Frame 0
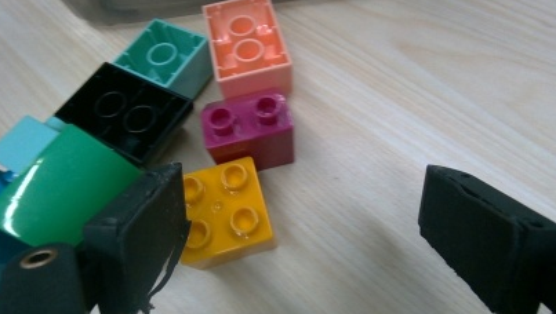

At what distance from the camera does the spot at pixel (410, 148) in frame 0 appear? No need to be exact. The depth is 13 cm.
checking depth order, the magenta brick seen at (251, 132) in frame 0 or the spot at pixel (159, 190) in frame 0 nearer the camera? That's the spot at pixel (159, 190) in frame 0.
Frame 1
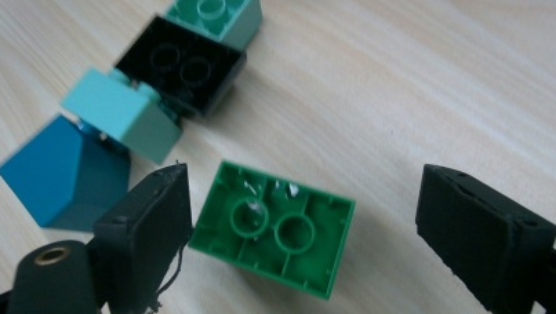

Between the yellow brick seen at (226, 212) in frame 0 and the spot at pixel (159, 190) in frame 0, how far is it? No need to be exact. About 3 cm, straight-line.
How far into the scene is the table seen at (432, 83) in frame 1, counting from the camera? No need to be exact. I'd estimate 14 cm.
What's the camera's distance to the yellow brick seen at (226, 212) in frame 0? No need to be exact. Roughly 10 cm.
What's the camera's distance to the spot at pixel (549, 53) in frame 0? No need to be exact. It's roughly 15 cm from the lens.
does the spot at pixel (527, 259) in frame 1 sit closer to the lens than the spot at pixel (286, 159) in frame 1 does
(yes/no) Yes.
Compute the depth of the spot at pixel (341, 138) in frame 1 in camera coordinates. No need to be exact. Roughly 13 cm.
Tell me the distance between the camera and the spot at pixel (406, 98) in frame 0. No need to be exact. 14 cm from the camera.
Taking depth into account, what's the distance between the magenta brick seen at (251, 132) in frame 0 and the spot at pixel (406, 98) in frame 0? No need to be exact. Around 8 cm.
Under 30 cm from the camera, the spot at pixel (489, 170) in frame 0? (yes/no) Yes.
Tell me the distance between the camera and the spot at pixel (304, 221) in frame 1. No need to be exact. That's 10 cm.
